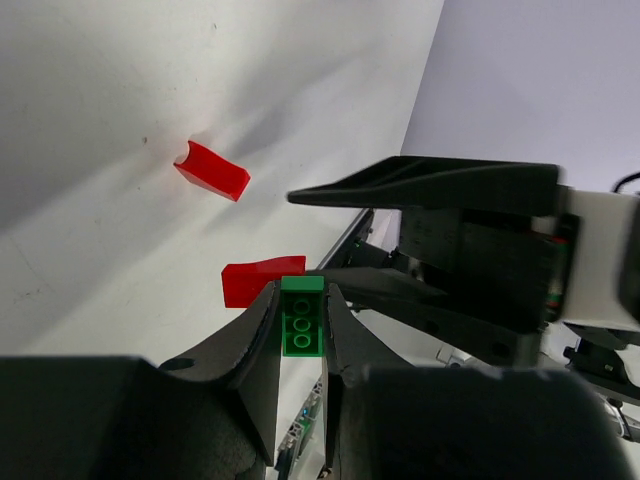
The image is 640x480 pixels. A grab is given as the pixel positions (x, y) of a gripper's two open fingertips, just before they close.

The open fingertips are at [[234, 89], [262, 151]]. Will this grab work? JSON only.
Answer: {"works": false, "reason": "misses"}

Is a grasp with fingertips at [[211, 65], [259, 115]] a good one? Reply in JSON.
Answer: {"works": false, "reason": "misses"}

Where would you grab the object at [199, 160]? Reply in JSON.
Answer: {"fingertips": [[182, 198], [222, 136]]}

